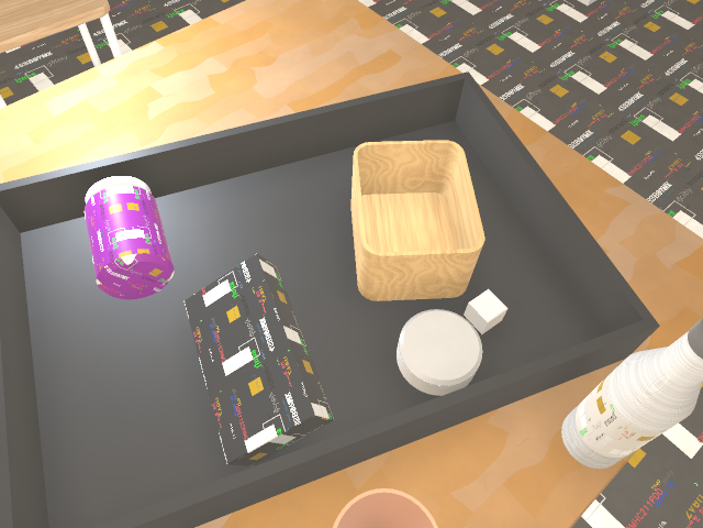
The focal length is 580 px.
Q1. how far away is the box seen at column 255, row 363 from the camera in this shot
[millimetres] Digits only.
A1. 539

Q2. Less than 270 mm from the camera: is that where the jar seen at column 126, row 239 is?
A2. No.

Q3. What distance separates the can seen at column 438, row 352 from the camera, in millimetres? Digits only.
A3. 579

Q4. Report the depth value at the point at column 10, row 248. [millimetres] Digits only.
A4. 635

